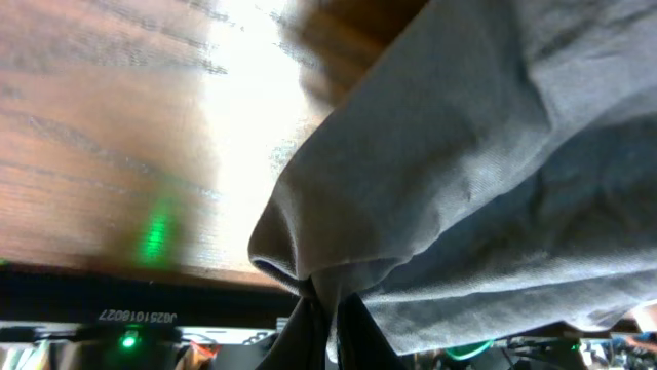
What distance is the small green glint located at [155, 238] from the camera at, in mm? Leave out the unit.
173
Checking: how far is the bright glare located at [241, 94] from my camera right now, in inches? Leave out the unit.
3.8
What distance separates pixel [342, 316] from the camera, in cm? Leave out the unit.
7.5
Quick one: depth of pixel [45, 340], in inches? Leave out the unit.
8.5
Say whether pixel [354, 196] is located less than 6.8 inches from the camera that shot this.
Yes.
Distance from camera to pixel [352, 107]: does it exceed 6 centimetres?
Yes.
